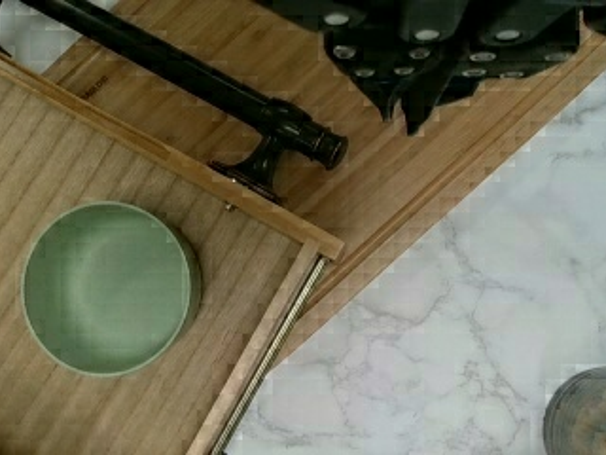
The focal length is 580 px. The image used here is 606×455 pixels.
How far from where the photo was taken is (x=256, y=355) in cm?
33.7

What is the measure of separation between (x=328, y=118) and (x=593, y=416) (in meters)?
0.269

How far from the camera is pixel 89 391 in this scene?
0.431 meters

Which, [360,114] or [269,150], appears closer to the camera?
[269,150]

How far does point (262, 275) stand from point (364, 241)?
8.0 cm

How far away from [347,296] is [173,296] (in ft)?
0.418

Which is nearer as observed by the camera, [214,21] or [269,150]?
[269,150]

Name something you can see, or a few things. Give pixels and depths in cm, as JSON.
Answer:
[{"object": "green bowl", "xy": [108, 287], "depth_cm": 42.8}, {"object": "long black bar handle", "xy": [192, 72], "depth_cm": 37.8}, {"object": "cutting board", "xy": [372, 171], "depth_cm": 44.1}]

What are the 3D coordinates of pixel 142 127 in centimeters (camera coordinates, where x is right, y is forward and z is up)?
(-12.6, 45.7, 7.8)

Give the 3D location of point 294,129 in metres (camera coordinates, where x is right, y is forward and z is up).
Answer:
(-0.005, 0.371, 0.062)

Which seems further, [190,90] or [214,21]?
[214,21]

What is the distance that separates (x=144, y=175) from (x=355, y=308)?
0.622ft

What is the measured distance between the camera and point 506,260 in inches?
17.50

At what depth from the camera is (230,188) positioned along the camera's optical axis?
0.342 m

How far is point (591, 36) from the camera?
0.434m

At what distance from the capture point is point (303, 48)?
0.452m

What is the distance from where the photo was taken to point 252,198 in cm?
34.1

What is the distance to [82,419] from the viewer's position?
1.410 feet
